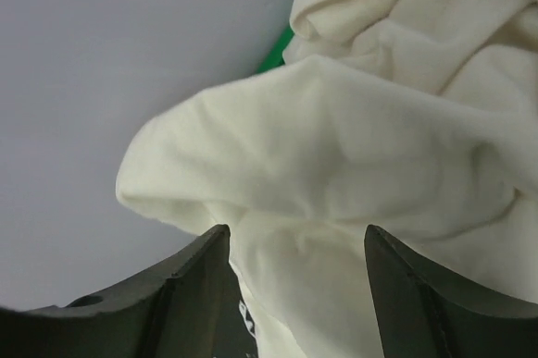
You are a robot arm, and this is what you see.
With respect to the gripper tips, the lateral displacement of the cloth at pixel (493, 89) is 2.8 inches to the right.
